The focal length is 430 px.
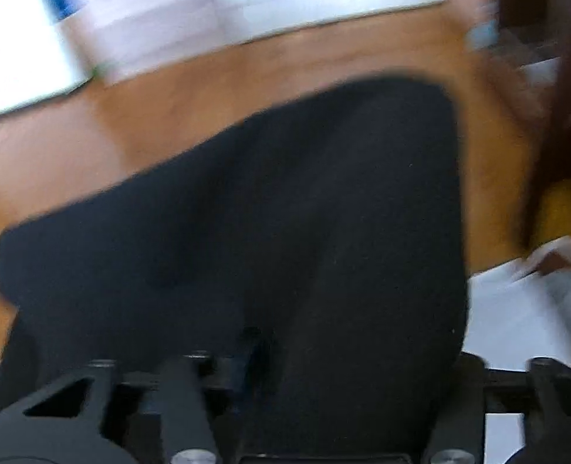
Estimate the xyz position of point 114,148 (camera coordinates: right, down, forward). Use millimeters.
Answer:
(-453, -216, 1082)

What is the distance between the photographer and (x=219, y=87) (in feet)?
3.778

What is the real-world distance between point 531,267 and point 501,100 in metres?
0.557

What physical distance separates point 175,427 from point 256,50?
1334mm

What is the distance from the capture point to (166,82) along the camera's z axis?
1.270 meters

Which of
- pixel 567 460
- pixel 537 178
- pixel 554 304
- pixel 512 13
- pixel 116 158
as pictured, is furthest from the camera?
pixel 116 158

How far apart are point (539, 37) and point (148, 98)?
105.2 cm

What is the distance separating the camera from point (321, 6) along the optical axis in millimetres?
1211

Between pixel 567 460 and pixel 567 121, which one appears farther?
pixel 567 121

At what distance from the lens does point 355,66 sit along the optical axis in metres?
1.060

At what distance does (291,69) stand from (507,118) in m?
0.593

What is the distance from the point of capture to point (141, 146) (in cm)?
104.7

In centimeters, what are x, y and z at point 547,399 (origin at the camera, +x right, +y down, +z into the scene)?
(4.9, 3.2, 6.8)

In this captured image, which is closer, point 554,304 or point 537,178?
point 554,304

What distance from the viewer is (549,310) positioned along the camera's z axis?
34.4 centimetres

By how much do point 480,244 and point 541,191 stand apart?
0.573ft

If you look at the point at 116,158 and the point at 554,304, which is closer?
the point at 554,304

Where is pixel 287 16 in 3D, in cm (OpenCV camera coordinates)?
(-0.2, -66.2, 123.4)

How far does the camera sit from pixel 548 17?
718 millimetres

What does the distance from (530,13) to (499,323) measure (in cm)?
72.2

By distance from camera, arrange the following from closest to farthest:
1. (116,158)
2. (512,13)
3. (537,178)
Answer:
(537,178)
(512,13)
(116,158)

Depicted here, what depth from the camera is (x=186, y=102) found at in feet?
3.744

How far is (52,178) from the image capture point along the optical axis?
1.079 metres
